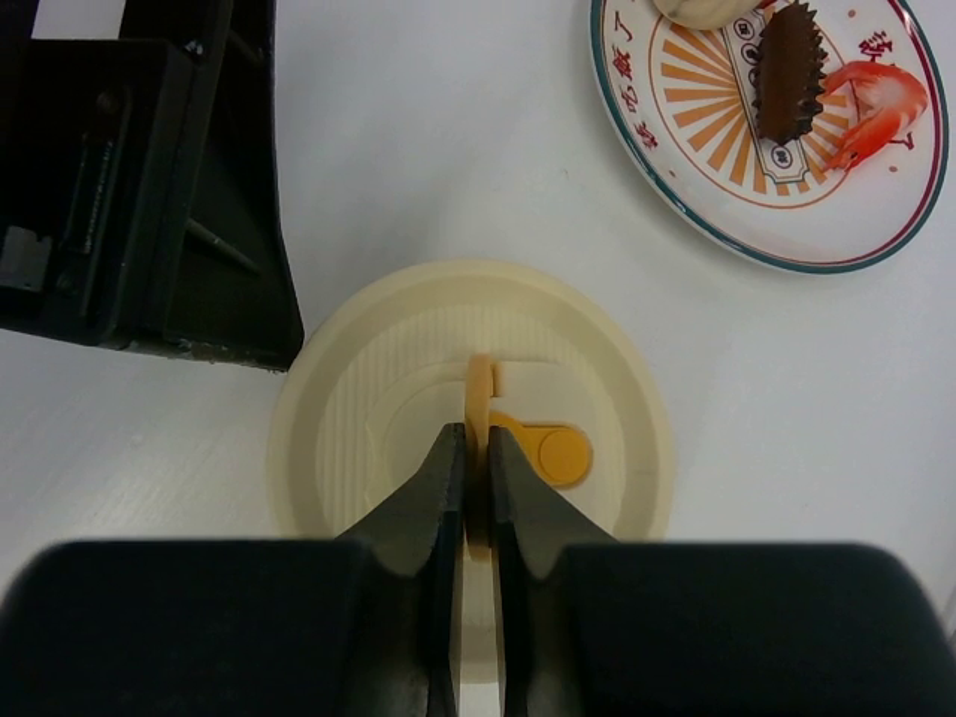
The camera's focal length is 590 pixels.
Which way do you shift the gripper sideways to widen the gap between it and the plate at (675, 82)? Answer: left
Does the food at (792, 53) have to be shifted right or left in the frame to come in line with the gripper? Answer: left
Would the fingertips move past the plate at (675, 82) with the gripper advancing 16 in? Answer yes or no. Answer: yes
